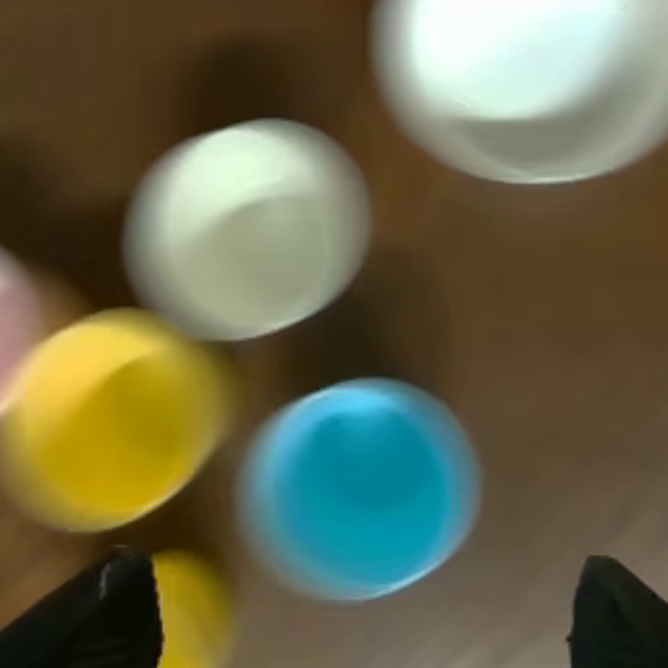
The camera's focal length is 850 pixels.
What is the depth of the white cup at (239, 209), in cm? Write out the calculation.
True size ≈ 7.7 cm
Endpoints: (214, 132), (279, 328)
Size in pixels = √((279 - 214)² + (328 - 132)²) = 206 px
Depth = focal length · true size / size in pixels = 850 · 7.7 / 206 = 31.8 cm
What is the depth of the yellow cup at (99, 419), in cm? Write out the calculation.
True size ≈ 7.5 cm
Endpoints: (24, 369), (187, 478)
Size in pixels = √((187 - 24)² + (478 - 369)²) = 196 px
Depth = focal length · true size / size in pixels = 850 · 7.5 / 196 = 32.5 cm
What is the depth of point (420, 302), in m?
0.39
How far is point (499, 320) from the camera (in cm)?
38.4
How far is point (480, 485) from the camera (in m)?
0.38
